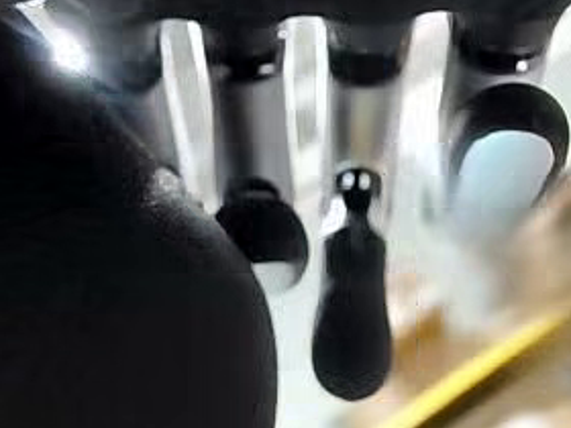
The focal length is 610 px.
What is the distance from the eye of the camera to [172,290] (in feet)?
0.26

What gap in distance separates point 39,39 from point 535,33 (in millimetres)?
69

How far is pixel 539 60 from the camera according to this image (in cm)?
10.6

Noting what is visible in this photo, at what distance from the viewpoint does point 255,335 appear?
0.295 ft

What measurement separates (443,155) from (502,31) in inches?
1.07

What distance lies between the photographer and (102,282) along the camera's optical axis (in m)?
0.07

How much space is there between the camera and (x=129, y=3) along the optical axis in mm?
73

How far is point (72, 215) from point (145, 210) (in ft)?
0.03

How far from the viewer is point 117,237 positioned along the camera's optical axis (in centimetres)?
7.4

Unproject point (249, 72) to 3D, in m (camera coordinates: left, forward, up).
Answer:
(0.007, 0.118, 0.026)

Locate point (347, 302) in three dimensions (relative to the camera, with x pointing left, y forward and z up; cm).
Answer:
(-1.3, 12.8, -1.9)

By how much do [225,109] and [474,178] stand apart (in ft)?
0.16

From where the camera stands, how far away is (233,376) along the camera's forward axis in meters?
0.09

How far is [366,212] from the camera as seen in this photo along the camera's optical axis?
0.433 ft

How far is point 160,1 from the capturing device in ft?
0.25

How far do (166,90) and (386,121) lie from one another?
47 millimetres

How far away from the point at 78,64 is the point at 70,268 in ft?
0.15

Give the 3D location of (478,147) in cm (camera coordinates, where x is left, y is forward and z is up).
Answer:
(-3.3, 10.6, 1.1)
